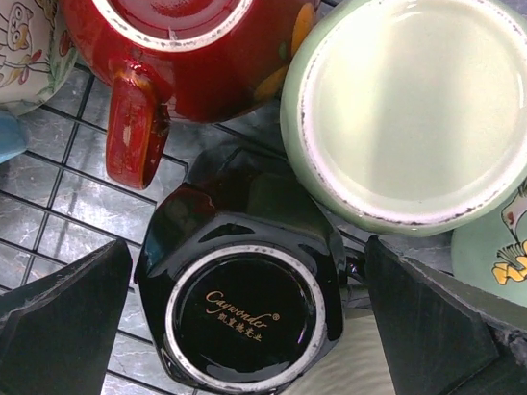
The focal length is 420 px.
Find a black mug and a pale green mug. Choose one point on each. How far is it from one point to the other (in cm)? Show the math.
Black mug: pixel (239, 275), depth ~ 11.8 cm
Pale green mug: pixel (418, 135), depth ~ 12.6 cm
Offset across the image ~ 6.8 cm
Depth offset = 12.6 - 11.8 = 0.8 cm
Total distance = sqrt(offset across the image**2 + depth offset**2) = sqrt(6.8**2 + 0.8**2) = 6.8 cm
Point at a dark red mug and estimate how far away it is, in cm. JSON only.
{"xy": [188, 37], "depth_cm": 13.1}
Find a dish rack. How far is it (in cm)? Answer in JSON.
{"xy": [62, 116], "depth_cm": 22.0}
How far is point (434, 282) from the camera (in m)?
0.100
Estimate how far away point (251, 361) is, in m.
0.123
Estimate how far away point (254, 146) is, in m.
0.237
